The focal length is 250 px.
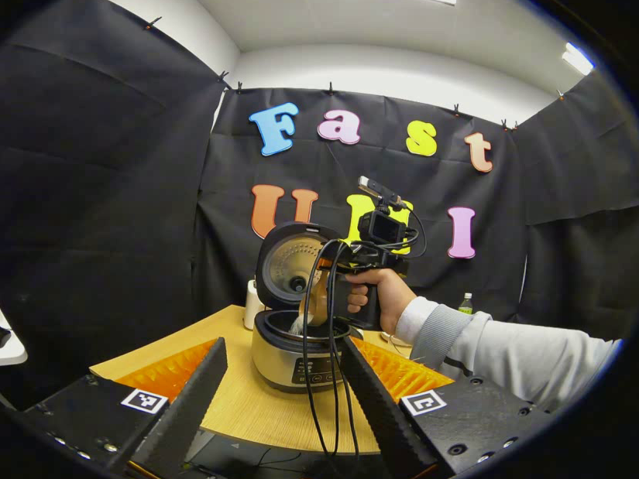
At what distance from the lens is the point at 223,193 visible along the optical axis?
1120 millimetres

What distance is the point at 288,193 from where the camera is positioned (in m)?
1.174

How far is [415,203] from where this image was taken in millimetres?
1202

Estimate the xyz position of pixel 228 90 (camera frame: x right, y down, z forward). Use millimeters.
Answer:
(-529, -1031, 1165)

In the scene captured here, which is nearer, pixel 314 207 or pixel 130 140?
pixel 130 140

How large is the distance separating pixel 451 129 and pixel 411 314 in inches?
55.39

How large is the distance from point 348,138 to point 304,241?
34.63 inches

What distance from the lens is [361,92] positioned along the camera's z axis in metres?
1.210

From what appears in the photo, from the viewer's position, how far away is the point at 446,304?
3.724 ft

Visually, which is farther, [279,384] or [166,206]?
[166,206]

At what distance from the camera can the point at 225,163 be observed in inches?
44.78

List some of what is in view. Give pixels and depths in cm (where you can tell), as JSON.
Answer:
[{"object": "wooden table", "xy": [257, 418], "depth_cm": 29.1}, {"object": "white cylinder", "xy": [252, 306], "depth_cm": 75.4}, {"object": "wooden spoon", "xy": [313, 306]}, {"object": "rice cooker", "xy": [296, 360], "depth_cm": 37.8}]

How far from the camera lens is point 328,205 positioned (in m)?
1.193

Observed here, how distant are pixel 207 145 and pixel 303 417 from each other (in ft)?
4.355

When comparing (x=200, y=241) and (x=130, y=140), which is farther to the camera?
(x=200, y=241)

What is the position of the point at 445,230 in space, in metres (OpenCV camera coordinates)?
(0.660, -0.048, 1.167)

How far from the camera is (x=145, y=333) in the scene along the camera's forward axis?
0.822m

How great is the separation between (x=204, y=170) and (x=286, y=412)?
3.943 feet
